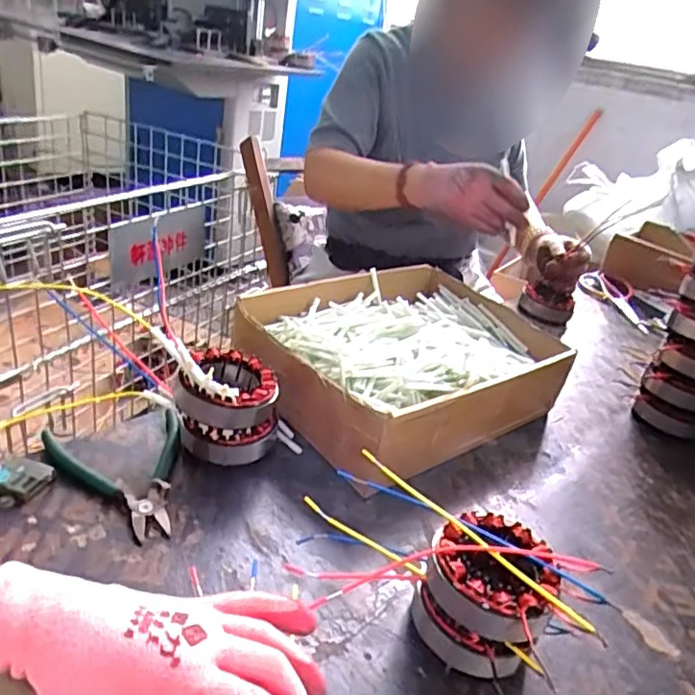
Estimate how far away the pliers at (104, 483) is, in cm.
50.1
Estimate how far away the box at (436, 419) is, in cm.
67.6
